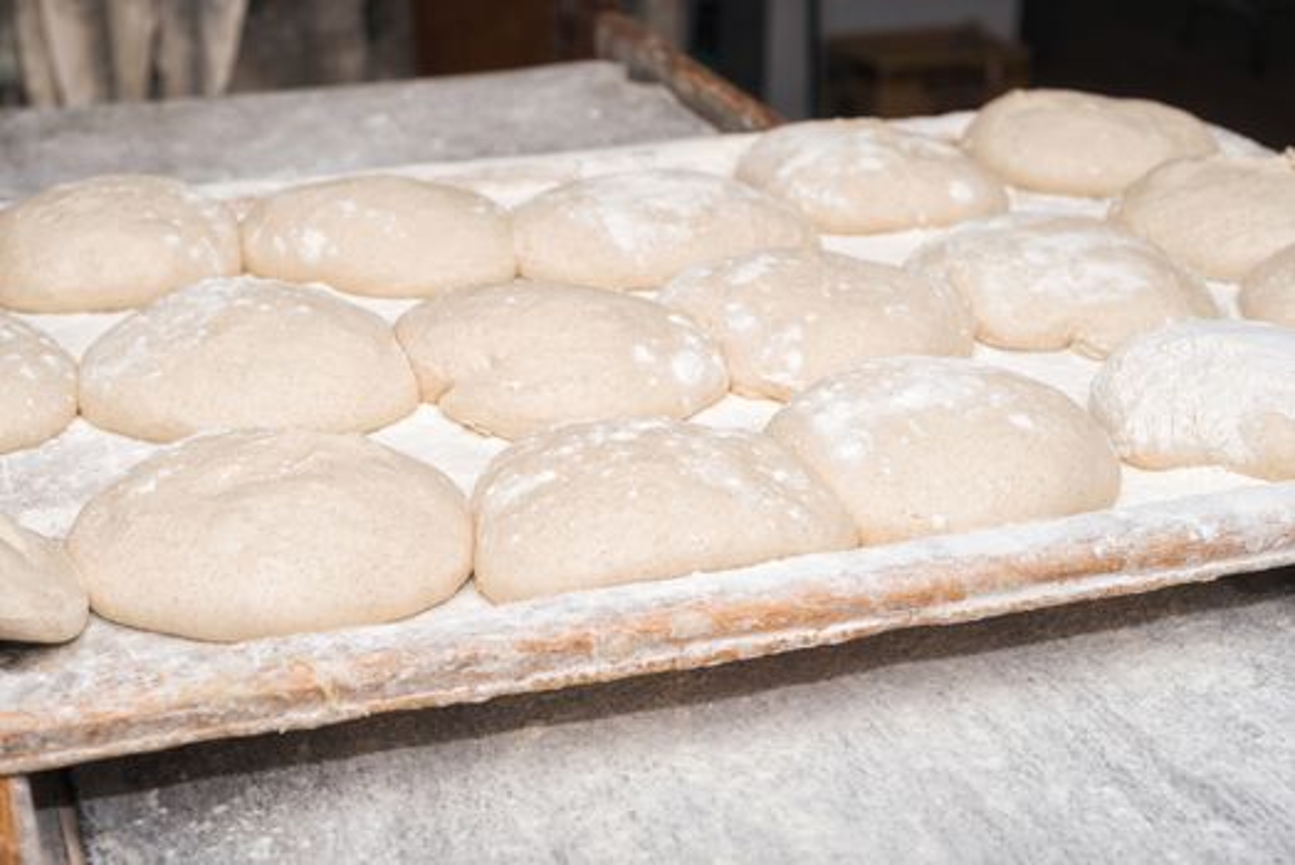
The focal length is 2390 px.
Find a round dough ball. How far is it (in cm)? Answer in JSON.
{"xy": [273, 540], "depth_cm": 124.3}
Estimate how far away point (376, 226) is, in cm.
156.2
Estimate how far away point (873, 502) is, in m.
1.31
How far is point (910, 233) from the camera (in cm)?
166.1
